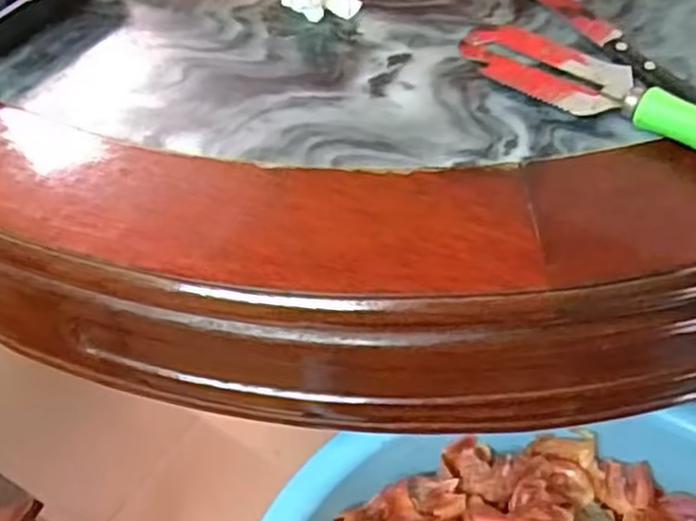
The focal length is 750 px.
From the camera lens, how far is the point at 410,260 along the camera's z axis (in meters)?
0.354

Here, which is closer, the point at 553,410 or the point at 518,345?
the point at 518,345

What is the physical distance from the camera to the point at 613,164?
375mm

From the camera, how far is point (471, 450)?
0.470 m

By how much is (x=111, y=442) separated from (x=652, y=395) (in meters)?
1.027

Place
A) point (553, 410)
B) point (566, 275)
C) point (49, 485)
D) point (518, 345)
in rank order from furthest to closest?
point (49, 485) → point (553, 410) → point (518, 345) → point (566, 275)

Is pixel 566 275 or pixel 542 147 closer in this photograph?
pixel 566 275

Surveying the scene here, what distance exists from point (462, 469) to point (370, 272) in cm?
17.5

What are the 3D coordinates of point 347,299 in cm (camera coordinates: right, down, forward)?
(0.0, 1.8, 34.9)

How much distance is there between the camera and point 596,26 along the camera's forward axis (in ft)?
1.413

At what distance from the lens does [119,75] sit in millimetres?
450

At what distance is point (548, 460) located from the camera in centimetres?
46.3

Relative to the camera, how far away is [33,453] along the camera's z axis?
1252 millimetres

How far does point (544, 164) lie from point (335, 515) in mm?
234

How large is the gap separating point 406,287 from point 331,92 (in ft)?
0.450

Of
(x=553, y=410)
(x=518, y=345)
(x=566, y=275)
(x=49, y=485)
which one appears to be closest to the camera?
(x=566, y=275)

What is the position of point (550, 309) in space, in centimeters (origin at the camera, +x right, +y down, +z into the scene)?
(9.2, 2.2, 33.7)

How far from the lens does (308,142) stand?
0.404 m

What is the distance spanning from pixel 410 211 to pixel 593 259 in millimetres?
90

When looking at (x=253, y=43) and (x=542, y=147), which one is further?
(x=253, y=43)

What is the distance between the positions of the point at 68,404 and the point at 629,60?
3.972 ft

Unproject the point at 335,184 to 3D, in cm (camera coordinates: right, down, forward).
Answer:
(-0.6, -3.8, 38.4)

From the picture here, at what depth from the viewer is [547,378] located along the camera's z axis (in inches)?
15.79
